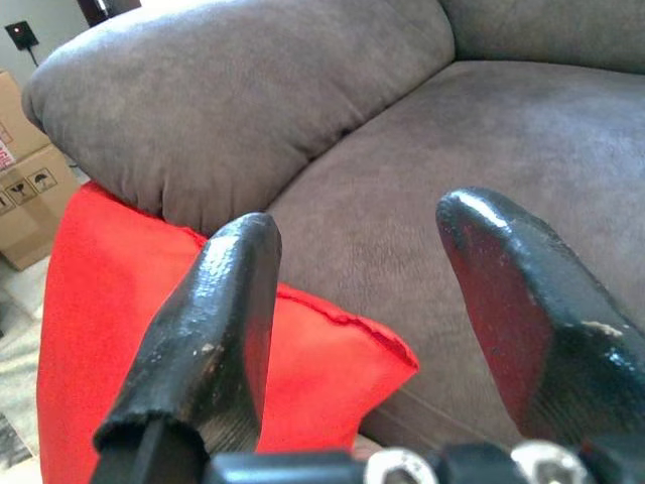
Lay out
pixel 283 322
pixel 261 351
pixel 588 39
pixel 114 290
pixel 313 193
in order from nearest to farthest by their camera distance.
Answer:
pixel 261 351
pixel 283 322
pixel 114 290
pixel 313 193
pixel 588 39

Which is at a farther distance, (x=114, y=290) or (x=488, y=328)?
(x=114, y=290)

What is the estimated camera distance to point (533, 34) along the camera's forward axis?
1.811 feet

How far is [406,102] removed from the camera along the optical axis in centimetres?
50.7

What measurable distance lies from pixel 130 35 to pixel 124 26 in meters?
0.024

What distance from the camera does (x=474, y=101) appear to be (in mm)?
474

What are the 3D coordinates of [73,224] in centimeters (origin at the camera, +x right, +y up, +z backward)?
(-23.7, 0.9, -38.6)

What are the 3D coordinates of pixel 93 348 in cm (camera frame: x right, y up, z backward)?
(-17.8, -9.0, -31.6)

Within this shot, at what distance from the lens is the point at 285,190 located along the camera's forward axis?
1.347 feet

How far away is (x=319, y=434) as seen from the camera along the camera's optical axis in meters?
0.224

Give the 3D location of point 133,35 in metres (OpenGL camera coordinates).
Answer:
(-0.180, 0.190, -0.390)

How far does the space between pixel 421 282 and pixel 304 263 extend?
10.1cm

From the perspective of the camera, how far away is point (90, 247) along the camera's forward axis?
1.153ft

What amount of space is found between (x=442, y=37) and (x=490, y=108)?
0.681 ft

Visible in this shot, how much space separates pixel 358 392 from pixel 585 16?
1.839 feet

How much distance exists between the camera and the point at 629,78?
0.482m

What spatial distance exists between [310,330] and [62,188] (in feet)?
3.400

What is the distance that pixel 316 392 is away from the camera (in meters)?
0.226

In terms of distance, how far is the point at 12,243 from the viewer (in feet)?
3.222

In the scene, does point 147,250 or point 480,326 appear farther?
point 147,250

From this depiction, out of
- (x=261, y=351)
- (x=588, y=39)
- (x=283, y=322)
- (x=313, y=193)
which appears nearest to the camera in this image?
(x=261, y=351)

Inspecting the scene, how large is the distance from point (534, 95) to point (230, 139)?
34.8cm

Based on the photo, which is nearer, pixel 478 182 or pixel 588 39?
pixel 478 182
